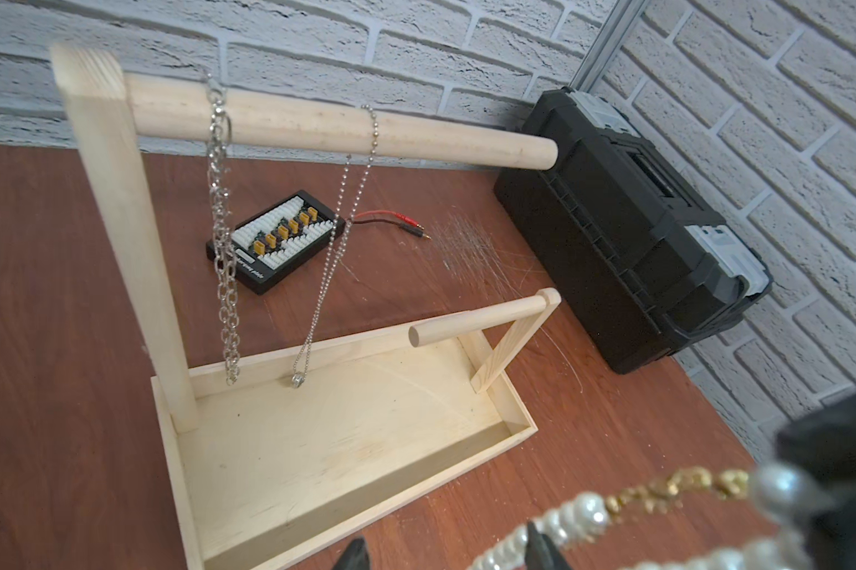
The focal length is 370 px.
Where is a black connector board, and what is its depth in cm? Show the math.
Pixel: (271, 255)
Edges: (261, 211), (301, 264)
Span in the image = sqrt((301 - 261)**2 + (264 - 211)**2) = 66 px
Real span ~ 7.6 cm
Depth = focal length * real span / span in the image = 370 * 7.6 / 66 = 42.6 cm
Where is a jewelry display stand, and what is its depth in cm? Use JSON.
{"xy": [408, 410], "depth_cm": 37.7}
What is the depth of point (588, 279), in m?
0.550
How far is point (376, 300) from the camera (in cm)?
43.9
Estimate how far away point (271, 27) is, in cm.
42.3
